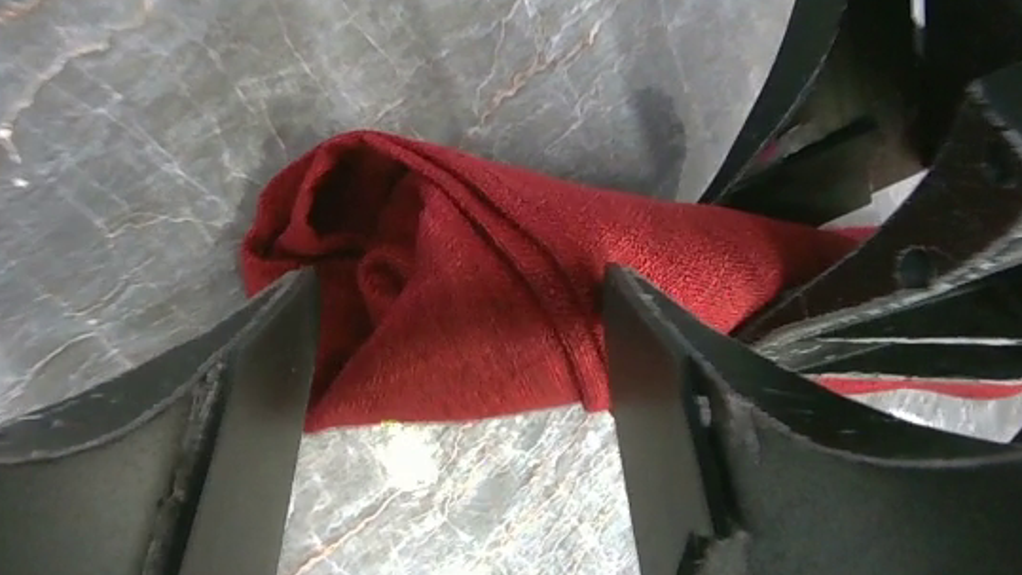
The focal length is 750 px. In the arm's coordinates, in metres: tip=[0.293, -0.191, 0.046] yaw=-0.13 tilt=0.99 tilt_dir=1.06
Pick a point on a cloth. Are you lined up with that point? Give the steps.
Cloth: pixel (459, 262)
Going straight down, the gripper lands at: (459, 287)
Gap right in the image: about -0.002 m
Gap up in the image: about 0.005 m
Image right, in the arm's axes = (cos(yaw), sin(yaw)) = (cos(-0.13), sin(-0.13)) = (0.992, -0.130)
Image up, in the arm's axes = (-sin(yaw), cos(yaw)) = (0.130, 0.992)
Move = gap right * image right + gap up * image up = -0.002 * (0.992, -0.130) + 0.005 * (0.130, 0.992) = (-0.001, 0.005) m
Target = tip + move = (0.293, -0.191) + (-0.001, 0.005) = (0.292, -0.186) m
Length of the move = sqrt((-0.001)^2 + 0.005^2) = 0.005 m
Lined up (within 0.02 m)? 0.005 < 0.02, so yes
